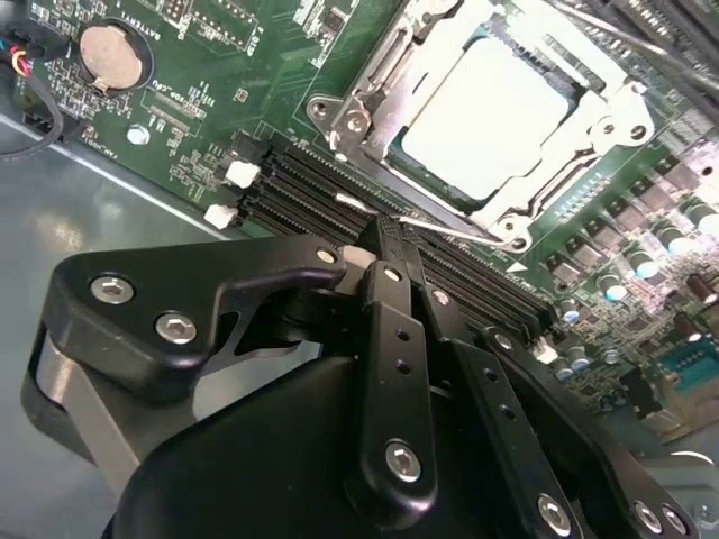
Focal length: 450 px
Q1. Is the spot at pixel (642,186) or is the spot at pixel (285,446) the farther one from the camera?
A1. The spot at pixel (642,186).

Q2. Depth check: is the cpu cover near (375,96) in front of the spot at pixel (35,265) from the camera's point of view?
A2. yep

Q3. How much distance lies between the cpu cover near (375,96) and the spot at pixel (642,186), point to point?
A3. Looks like 10.1 cm.

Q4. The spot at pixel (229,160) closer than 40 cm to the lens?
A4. yep

